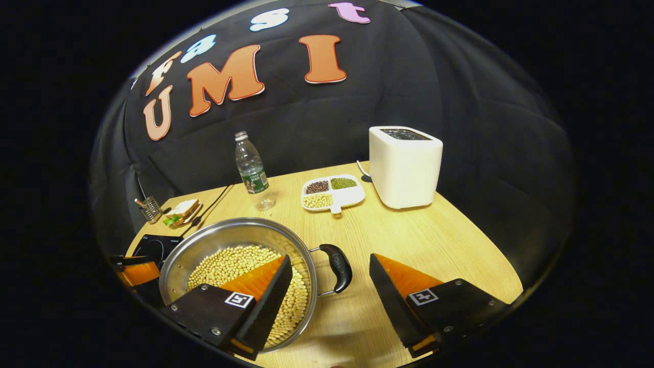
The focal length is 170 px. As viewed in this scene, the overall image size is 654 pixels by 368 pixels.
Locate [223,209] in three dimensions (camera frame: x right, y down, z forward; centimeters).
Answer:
(-32.7, 7.8, 42.8)

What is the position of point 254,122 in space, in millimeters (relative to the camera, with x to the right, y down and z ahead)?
(-286, -285, 543)

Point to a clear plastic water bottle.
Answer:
[252,171]

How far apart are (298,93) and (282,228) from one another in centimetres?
55.4

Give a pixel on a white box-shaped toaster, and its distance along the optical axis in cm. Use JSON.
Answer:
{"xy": [405, 166], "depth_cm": 26.1}

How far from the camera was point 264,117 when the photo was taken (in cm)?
54.0

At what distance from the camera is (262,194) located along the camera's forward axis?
1.255 feet

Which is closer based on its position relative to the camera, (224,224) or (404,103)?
(224,224)

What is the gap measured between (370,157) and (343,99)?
1.049ft

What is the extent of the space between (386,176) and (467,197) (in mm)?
563

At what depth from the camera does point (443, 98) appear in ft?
1.645

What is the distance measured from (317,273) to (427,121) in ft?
2.513

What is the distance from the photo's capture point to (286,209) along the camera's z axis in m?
0.391

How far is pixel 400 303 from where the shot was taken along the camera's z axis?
0.222ft

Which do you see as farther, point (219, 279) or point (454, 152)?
point (454, 152)

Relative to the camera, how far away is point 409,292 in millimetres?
75

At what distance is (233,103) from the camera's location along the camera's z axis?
1.563ft

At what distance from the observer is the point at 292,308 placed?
15.0 cm

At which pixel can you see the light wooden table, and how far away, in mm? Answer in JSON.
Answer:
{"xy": [434, 245], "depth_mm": 219}

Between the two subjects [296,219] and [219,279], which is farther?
[296,219]
